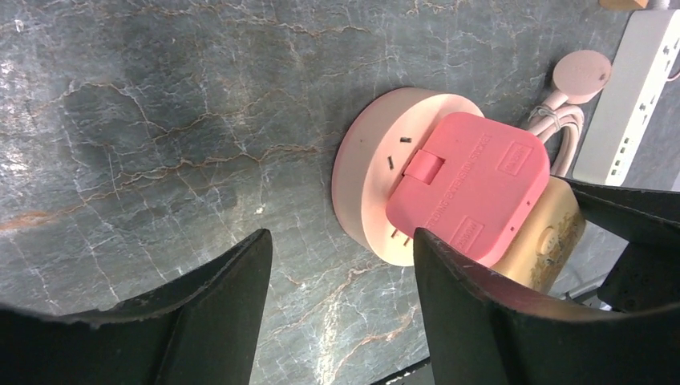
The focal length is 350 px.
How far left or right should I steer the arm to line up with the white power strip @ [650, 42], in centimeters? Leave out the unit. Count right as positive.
27
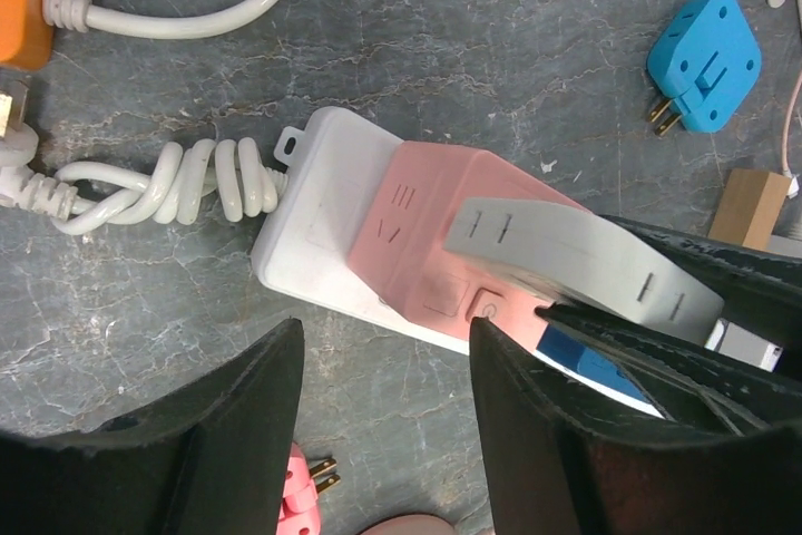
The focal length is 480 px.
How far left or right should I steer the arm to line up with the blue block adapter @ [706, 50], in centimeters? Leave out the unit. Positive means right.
18
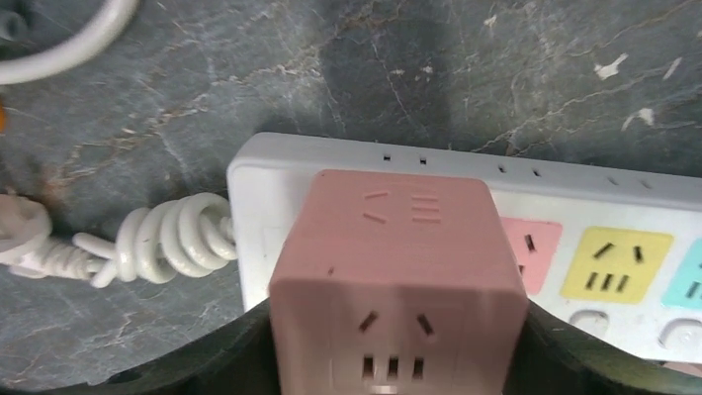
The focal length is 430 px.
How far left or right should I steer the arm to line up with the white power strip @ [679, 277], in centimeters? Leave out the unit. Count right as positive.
11
